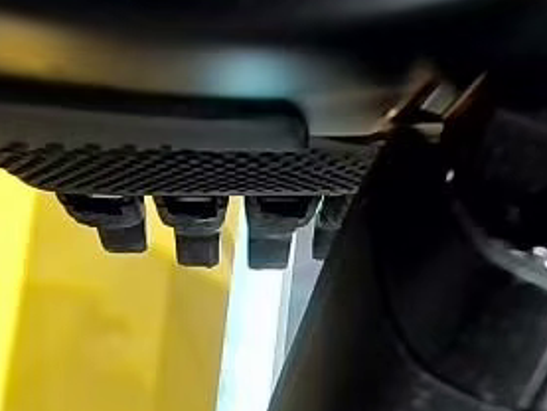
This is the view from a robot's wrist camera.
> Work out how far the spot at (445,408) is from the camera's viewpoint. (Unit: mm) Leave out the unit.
61
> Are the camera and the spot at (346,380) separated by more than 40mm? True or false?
True
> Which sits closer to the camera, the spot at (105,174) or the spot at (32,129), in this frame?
spot at (32,129)
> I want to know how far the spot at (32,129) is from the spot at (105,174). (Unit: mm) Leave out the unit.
22
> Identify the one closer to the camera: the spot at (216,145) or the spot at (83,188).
spot at (216,145)
